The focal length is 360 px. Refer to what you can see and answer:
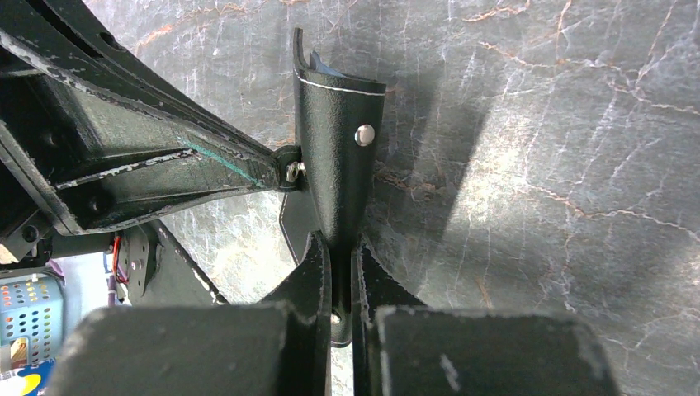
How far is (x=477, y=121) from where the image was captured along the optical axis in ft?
0.43

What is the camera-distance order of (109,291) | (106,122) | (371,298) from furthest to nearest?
1. (109,291)
2. (106,122)
3. (371,298)

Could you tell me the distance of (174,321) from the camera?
1.32 inches

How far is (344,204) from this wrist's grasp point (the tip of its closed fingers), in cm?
3.9

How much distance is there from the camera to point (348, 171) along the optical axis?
109 millimetres

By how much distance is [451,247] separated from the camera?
0.458 feet

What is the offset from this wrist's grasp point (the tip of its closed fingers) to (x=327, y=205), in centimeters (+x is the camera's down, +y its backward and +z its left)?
(-1.5, 3.5, 0.5)

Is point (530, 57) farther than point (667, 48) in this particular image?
Yes

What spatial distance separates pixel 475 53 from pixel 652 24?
0.162 ft

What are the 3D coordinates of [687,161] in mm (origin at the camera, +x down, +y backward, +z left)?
(-10, -94, -90)

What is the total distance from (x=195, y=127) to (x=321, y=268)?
0.07 m

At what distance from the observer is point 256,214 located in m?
0.23

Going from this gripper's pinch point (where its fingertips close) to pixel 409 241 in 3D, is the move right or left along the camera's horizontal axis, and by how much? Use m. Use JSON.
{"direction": "right", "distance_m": 0.028}

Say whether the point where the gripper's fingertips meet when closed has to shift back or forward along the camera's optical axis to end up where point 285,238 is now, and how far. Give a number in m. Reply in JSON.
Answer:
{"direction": "forward", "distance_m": 0.039}

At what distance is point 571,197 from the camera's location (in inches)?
4.39

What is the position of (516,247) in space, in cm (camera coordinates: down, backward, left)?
(1.7, -12.4, -5.8)

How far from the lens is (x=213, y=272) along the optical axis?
0.27 meters

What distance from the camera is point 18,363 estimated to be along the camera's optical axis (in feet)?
1.98

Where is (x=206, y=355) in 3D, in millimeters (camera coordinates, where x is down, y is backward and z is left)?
(14, -32, 13)

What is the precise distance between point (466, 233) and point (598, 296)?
4.5cm

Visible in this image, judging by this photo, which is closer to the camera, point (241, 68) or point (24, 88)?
point (24, 88)

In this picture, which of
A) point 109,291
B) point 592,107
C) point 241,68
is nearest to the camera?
point 592,107

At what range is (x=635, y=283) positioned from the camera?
102mm

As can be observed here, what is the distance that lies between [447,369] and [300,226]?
0.466 ft

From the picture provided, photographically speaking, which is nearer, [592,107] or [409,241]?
[592,107]

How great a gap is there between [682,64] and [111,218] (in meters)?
0.20

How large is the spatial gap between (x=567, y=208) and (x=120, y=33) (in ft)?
1.45
